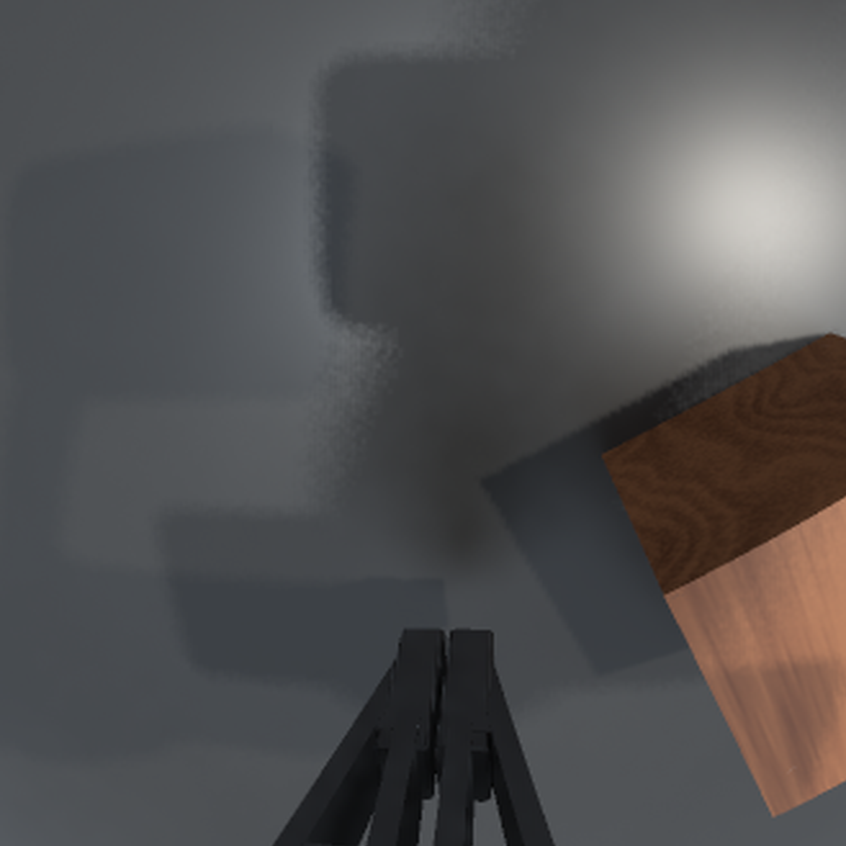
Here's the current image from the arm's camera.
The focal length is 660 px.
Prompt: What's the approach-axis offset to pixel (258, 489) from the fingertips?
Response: 1.9 centimeters.

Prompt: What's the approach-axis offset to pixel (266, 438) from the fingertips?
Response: 1.9 centimeters.

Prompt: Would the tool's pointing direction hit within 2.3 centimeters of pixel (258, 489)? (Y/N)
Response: N.

